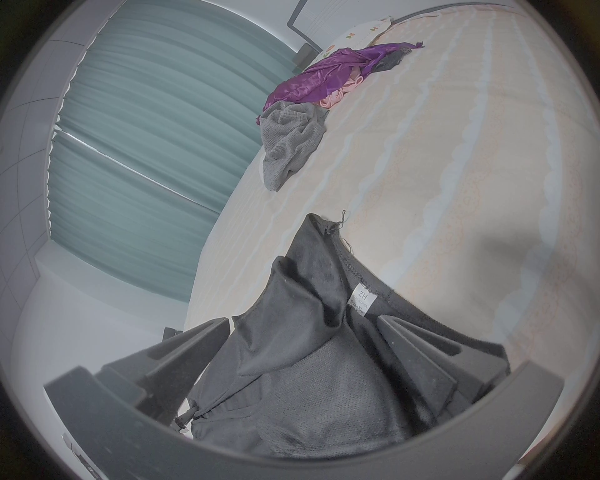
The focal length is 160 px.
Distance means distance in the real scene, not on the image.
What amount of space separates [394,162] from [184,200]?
1.758m

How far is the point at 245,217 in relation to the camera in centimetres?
49.0

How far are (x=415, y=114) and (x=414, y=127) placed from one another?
2.4 centimetres

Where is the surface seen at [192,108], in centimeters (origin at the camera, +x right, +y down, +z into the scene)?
(-89.1, -109.9, 95.5)

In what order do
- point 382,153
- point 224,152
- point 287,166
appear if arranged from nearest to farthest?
point 382,153
point 287,166
point 224,152

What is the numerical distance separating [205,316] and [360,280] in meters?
0.519

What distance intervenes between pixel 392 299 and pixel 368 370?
0.049 meters

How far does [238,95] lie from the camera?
102.7 centimetres

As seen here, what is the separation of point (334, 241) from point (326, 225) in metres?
0.020

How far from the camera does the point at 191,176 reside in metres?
1.275

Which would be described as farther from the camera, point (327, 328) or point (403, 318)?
point (327, 328)

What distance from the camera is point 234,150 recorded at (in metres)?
1.285

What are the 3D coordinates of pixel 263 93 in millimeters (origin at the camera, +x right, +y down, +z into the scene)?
(-311, -1266, 1083)

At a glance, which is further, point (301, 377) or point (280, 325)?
point (280, 325)

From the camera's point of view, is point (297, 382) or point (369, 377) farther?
point (297, 382)

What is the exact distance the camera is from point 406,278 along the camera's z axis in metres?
0.098

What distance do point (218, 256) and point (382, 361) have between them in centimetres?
64.9

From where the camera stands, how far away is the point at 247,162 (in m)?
1.385

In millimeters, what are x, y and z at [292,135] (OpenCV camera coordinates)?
(-14, -191, 264)

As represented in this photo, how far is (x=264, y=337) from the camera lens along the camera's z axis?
0.167 metres

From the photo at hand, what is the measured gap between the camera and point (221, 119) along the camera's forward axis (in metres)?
1.099

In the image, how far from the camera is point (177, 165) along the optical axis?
116.8 centimetres

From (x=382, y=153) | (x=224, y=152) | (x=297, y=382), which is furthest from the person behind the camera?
(x=224, y=152)
